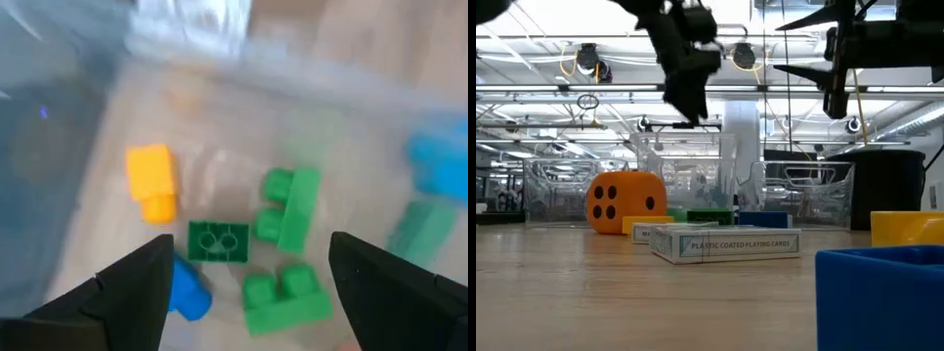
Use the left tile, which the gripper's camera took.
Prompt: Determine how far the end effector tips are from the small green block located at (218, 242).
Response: 14.0 centimetres

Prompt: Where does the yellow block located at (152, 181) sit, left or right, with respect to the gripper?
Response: Left

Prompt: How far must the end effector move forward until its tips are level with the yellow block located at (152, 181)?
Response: 14.2 centimetres

